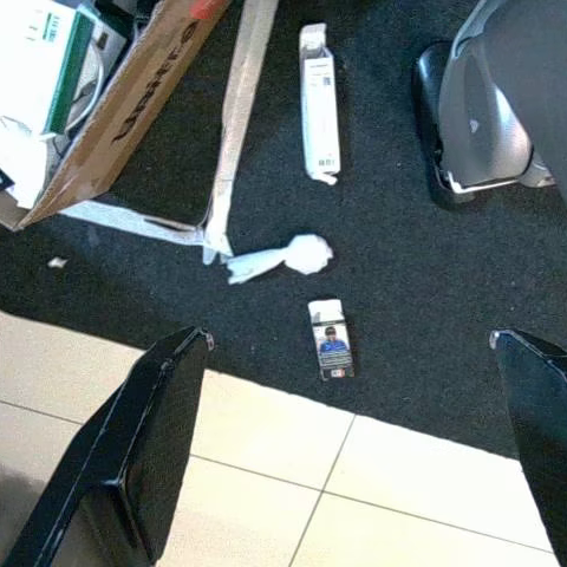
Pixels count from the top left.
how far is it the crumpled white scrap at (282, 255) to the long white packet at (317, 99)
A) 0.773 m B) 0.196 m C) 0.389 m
B

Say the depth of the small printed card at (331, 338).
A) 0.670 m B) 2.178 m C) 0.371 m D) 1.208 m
A

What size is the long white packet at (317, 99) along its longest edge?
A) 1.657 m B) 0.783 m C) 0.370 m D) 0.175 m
D

